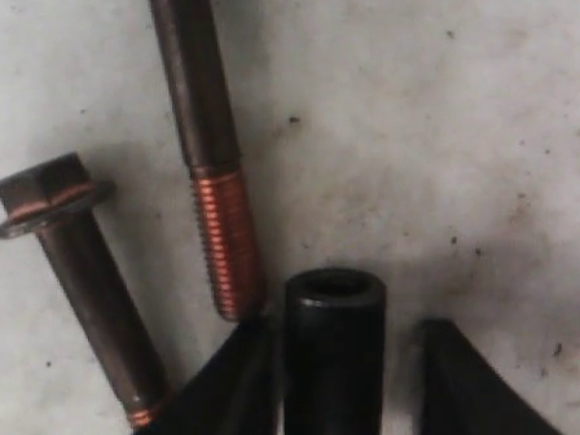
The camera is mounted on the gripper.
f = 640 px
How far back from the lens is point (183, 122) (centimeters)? 10.7cm
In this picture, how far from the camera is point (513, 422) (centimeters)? 8.0cm
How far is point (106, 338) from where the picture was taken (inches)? 4.6in
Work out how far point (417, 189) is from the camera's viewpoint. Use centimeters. 11.3cm
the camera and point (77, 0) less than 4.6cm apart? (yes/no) no
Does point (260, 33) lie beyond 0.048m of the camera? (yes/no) yes
